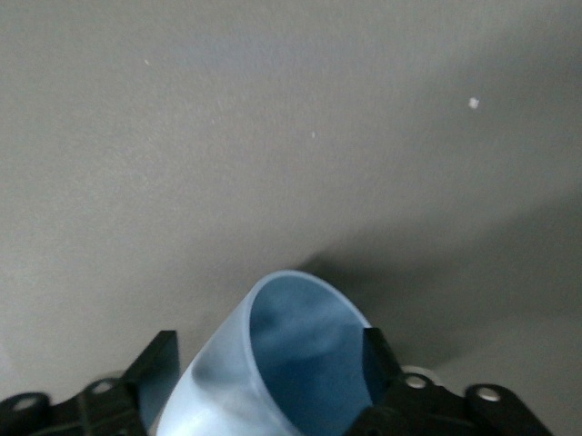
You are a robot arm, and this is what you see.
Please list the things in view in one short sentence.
A pale blue, hollow, cup-like object, black gripper fingers and a plain grey surface are in view.
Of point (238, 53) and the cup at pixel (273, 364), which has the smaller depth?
Point (238, 53)
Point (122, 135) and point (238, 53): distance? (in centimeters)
Roughly 7.4 cm
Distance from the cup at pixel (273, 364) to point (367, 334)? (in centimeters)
Roughly 5.9 cm
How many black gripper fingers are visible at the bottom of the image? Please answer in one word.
Two
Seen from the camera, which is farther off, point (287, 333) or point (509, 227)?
Point (287, 333)
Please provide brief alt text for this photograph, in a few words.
Pale blue cup-like object between black gripper fingers
